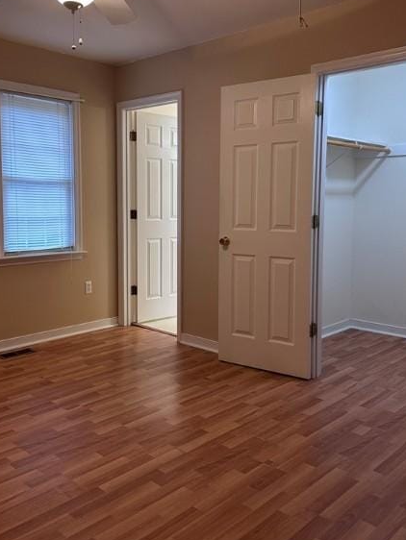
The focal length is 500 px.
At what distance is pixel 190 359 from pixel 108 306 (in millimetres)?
1378

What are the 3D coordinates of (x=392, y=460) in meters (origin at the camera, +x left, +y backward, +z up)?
(-0.94, -2.59, -0.95)

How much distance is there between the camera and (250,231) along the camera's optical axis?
12.6 ft

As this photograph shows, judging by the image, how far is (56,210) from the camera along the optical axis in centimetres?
456

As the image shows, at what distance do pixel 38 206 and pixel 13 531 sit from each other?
298cm

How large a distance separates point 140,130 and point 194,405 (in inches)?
115

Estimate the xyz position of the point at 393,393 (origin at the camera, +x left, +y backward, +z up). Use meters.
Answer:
(-1.28, -3.46, -0.83)

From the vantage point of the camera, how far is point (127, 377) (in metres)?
3.70

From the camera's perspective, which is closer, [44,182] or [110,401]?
[110,401]

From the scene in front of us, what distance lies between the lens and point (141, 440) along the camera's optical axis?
8.99 feet

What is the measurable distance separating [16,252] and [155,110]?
79.9 inches

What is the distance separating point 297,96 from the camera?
3.48 m

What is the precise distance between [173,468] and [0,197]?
2.73m

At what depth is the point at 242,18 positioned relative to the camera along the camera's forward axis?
3.51 m

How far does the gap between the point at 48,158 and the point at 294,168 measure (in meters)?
2.23

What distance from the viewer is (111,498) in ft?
7.31

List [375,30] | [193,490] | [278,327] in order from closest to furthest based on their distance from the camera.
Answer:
[193,490] → [375,30] → [278,327]

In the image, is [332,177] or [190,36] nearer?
[190,36]

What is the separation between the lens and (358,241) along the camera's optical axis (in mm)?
5042

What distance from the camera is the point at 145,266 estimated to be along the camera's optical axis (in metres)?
5.22

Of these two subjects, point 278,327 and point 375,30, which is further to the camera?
point 278,327

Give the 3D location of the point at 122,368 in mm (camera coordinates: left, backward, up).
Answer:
(621, -3891, -757)

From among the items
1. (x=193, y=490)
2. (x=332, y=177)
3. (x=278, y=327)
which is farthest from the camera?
(x=332, y=177)
